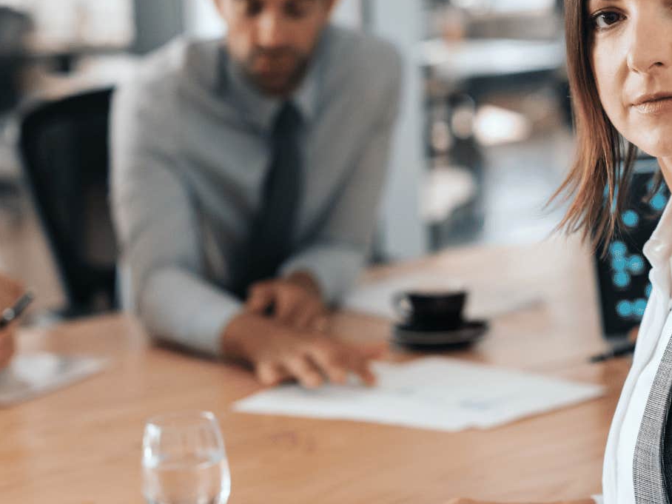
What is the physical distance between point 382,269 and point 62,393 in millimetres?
970

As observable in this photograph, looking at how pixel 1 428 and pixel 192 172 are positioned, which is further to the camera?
pixel 192 172

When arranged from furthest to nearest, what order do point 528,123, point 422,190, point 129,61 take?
point 528,123
point 129,61
point 422,190

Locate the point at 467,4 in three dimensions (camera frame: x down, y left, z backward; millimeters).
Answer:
(-960, -509, -5262)

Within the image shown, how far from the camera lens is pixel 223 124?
269 centimetres

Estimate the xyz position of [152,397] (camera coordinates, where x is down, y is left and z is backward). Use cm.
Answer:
(22, 27, -205)

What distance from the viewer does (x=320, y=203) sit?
2.83 meters

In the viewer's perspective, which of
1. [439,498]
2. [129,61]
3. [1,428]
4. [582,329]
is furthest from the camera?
[129,61]

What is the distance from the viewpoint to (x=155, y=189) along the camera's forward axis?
2574 millimetres

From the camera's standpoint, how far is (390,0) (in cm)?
415

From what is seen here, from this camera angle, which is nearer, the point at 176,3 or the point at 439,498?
the point at 439,498

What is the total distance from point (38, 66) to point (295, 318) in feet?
10.5

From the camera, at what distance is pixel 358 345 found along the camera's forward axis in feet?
7.51

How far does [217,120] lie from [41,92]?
111 inches

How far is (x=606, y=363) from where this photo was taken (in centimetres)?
212

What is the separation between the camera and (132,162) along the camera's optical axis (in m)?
2.59

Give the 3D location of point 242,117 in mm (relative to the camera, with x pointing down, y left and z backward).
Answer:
(-265, 183, -2702)

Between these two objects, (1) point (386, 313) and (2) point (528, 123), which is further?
(2) point (528, 123)

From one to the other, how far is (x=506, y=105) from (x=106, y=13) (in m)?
1.85

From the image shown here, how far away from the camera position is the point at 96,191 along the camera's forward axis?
3038mm

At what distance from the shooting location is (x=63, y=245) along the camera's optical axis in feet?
9.75

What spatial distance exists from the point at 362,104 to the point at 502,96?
3.15 meters

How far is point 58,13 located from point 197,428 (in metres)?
3.86
